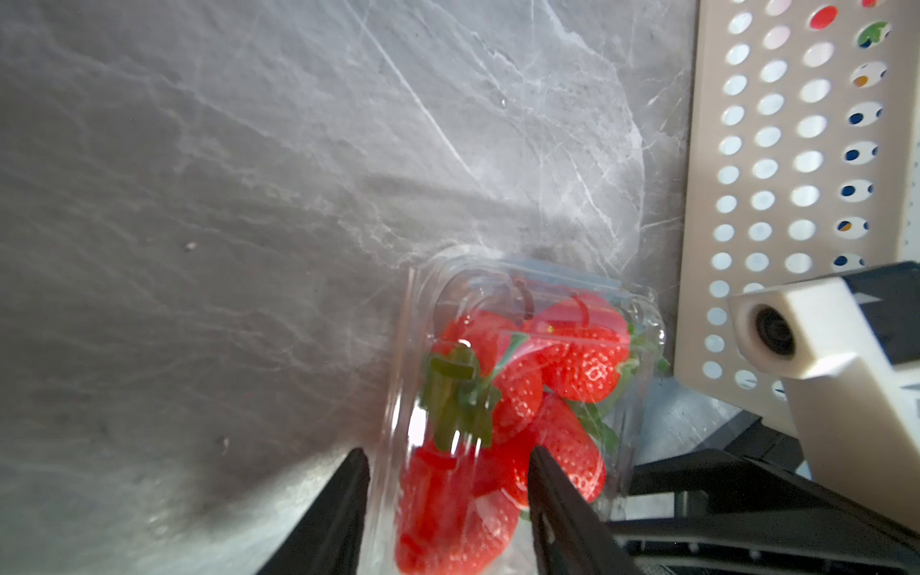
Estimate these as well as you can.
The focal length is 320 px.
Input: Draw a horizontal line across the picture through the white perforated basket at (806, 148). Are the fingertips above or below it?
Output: below
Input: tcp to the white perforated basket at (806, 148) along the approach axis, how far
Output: ~102mm
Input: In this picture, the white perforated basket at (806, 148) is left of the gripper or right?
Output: right
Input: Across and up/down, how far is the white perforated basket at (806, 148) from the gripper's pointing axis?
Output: 170mm to the right; 72mm up
